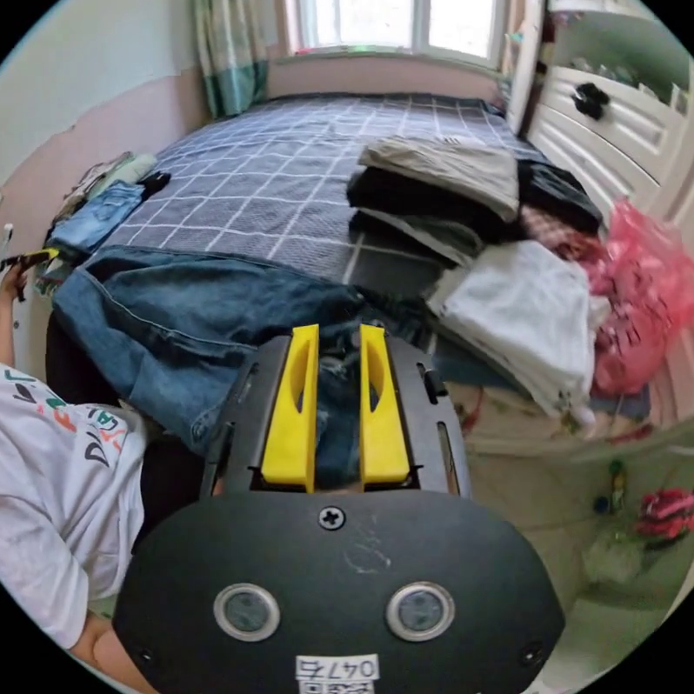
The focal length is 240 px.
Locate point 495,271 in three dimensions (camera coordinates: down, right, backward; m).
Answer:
(-0.111, 0.225, -0.319)

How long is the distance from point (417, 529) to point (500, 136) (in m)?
1.618

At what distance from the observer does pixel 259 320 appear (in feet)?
1.318

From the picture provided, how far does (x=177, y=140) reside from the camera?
43.55 inches

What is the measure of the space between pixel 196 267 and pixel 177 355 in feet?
0.671

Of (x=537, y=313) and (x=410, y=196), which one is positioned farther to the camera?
(x=410, y=196)

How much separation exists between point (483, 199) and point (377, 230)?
0.764 feet

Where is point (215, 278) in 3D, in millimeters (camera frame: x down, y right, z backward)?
(-139, -277, -456)

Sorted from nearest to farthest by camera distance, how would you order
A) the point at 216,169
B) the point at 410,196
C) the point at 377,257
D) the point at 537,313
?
the point at 537,313
the point at 410,196
the point at 377,257
the point at 216,169

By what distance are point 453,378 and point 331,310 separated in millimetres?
226

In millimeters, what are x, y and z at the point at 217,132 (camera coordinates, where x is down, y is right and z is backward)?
(-1307, -813, -1020)

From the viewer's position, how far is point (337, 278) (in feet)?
1.484

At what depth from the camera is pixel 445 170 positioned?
0.329 m

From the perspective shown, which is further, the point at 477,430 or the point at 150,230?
the point at 150,230

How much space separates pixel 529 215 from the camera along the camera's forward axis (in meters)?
0.407

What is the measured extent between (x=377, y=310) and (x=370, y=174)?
258 millimetres

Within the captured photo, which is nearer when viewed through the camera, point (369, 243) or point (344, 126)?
point (369, 243)

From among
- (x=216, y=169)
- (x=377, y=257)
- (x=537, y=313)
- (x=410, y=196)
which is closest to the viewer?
(x=537, y=313)

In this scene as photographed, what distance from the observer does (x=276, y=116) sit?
41.83 inches

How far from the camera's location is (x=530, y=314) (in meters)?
0.279

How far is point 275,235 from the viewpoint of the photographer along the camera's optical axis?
519 millimetres

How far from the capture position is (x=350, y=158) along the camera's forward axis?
69.5 centimetres

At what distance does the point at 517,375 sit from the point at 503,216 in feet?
0.804
